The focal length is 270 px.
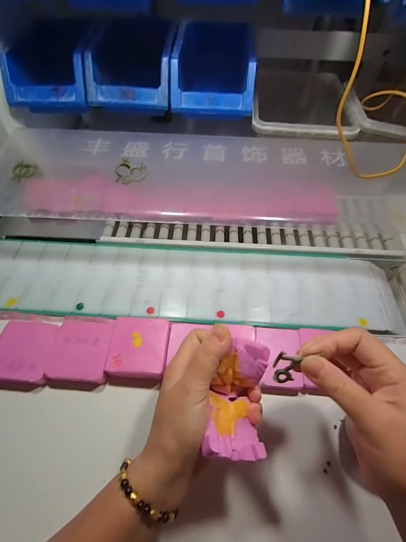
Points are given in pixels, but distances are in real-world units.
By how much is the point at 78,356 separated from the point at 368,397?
293mm

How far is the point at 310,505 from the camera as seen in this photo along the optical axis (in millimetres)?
268

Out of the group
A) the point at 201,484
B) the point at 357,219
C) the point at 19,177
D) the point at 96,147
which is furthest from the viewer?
the point at 357,219

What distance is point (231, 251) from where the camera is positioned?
1.390ft

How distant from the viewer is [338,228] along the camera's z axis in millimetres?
466

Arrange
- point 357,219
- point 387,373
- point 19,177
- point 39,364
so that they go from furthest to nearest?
point 357,219 → point 19,177 → point 39,364 → point 387,373

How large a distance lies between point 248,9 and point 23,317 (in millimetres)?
639

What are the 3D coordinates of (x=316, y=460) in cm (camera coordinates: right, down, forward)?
(11.8, 19.7, 28.7)

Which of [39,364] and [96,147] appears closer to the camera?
[39,364]

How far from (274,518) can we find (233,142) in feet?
1.507

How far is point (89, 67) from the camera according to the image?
39.7 centimetres

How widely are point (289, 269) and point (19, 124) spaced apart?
19.38 inches

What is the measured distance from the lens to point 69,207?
13.87 inches

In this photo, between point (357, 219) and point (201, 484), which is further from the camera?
point (357, 219)

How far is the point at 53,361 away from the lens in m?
0.320

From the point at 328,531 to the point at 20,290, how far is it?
451 mm

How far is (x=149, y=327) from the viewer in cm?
33.8

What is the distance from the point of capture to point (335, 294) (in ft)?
1.241

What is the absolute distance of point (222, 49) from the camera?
474 mm

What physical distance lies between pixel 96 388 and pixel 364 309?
14.17 inches

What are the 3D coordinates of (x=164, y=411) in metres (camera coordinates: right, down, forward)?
(-0.031, 0.114, 0.223)

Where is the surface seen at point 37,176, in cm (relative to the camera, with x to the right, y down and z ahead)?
(-22.3, -12.8, 37.1)

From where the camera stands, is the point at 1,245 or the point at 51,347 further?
the point at 1,245
